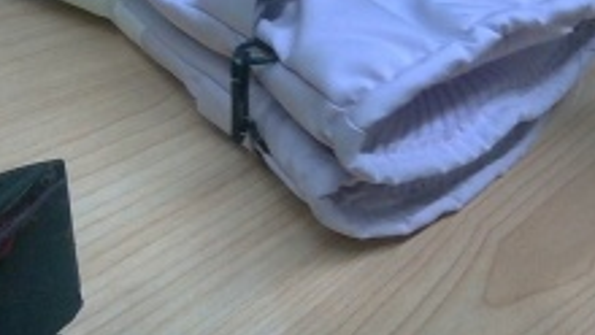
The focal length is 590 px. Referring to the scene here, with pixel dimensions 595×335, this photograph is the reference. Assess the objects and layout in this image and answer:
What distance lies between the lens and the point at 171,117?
0.21 m

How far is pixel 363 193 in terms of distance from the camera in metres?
0.16

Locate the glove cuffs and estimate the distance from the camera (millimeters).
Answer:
(450, 98), 165 millimeters

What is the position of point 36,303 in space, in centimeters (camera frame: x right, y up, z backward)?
(-3.3, -1.7, -7.5)

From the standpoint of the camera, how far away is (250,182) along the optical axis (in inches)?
7.18

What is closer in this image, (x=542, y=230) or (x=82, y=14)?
(x=542, y=230)

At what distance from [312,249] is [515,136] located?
8.2cm

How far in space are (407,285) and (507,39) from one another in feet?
0.24

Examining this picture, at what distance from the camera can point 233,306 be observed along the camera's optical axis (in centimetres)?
14.8

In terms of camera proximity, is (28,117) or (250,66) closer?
(250,66)

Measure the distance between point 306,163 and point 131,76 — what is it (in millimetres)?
99

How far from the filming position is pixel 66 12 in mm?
260

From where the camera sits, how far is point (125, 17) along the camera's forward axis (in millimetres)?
226

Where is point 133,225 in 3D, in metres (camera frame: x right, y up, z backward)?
(-0.046, -0.016, -0.167)

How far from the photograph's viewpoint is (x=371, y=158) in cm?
14.7

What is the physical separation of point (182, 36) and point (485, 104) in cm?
10.5

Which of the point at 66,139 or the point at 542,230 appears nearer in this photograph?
the point at 542,230

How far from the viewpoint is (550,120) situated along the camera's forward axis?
21.3 cm
